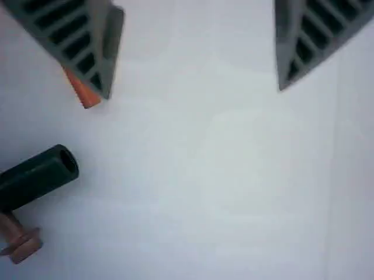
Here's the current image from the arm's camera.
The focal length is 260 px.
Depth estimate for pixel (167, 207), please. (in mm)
262

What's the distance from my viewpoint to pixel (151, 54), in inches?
11.5

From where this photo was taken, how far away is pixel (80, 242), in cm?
25.8

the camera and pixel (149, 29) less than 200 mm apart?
Nope.

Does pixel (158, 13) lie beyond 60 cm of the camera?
Nope.

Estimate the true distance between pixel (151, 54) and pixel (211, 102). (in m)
0.086

